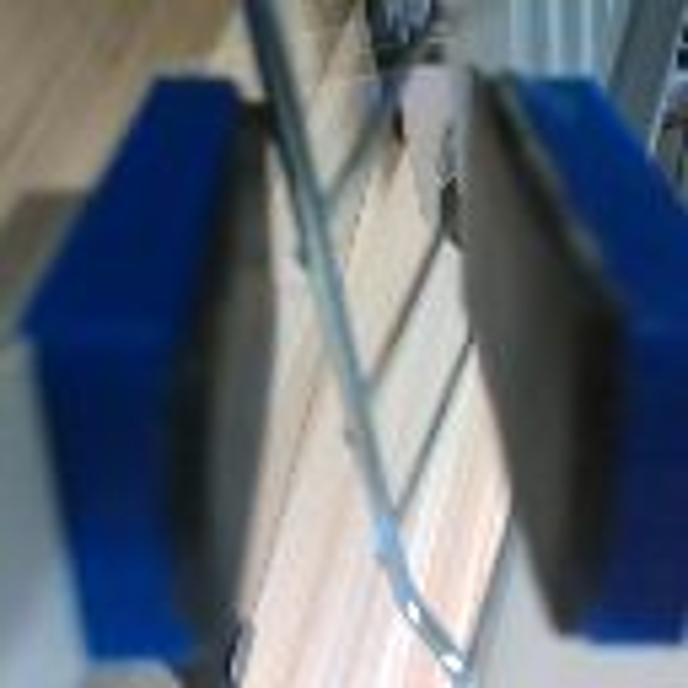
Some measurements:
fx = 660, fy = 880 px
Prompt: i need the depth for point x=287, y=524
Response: Somewhere near 24.9cm.

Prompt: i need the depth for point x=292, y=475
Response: Somewhere near 24.8cm.

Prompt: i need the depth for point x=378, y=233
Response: Somewhere near 29.4cm.

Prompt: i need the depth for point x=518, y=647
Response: Somewhere near 60.7cm.

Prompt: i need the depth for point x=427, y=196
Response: Somewhere near 27.8cm.

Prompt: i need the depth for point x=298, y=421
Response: Somewhere near 24.8cm.

